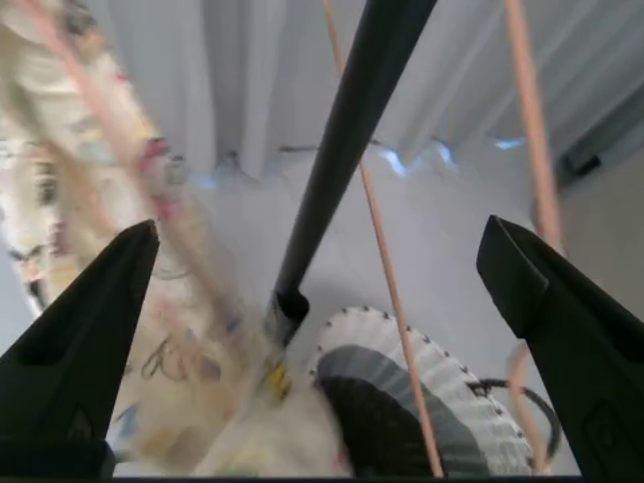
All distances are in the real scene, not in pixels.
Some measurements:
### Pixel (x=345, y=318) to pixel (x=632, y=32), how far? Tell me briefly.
Straight line: 109.4 cm.

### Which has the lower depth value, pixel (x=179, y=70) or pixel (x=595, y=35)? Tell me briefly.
Pixel (x=179, y=70) is closer.

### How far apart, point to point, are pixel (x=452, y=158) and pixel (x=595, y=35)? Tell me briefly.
Best guess: 48.0 cm.

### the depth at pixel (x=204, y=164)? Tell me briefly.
120.3 cm or so.

